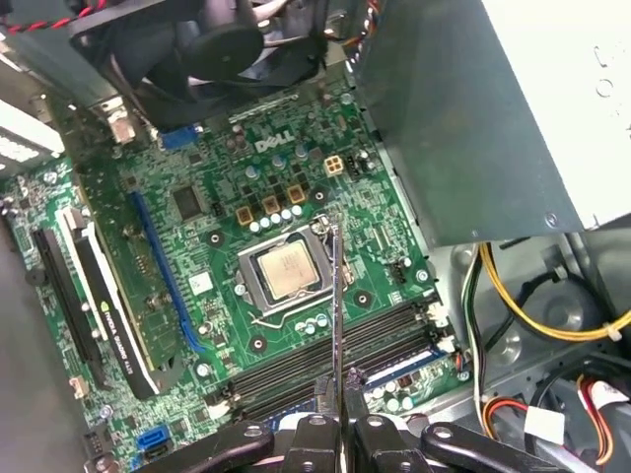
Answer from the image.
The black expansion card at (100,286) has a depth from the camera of 18.5 cm.
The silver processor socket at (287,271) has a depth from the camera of 25.4 cm.
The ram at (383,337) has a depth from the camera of 25.6 cm.
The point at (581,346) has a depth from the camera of 27.3 cm.
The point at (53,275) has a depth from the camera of 24.2 cm.
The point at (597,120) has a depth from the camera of 12.8 cm.
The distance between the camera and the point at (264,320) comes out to 25.7 cm.
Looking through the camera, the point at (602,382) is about 21.5 cm away.
